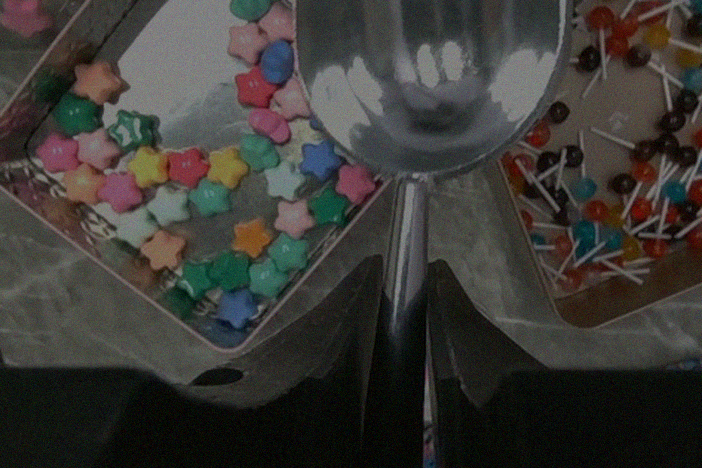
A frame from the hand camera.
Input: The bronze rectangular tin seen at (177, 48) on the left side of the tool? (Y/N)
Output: Y
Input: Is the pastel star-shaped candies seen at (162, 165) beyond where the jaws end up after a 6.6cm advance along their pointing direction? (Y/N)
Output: Y
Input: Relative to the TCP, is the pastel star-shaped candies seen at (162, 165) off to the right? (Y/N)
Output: N
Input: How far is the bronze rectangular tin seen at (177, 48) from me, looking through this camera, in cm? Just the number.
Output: 33.5
